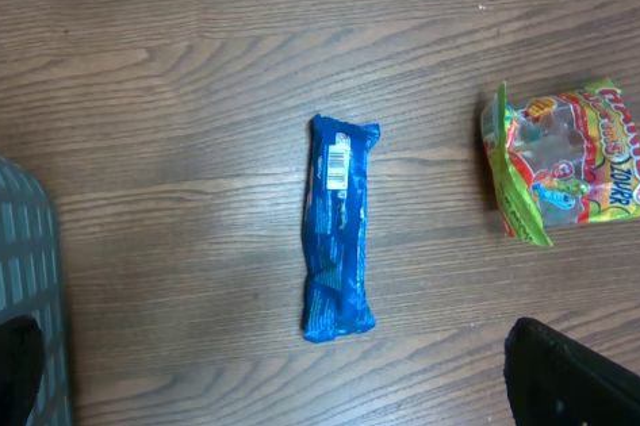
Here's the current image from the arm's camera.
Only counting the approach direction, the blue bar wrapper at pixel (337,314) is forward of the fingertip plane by 21.2 cm.
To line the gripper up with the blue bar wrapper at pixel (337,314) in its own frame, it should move 5.8 cm to the right and 18.5 cm down.
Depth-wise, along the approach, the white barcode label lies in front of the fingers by 27.5 cm.
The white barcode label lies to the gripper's right.
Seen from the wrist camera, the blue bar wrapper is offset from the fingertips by 5.8 cm to the right.
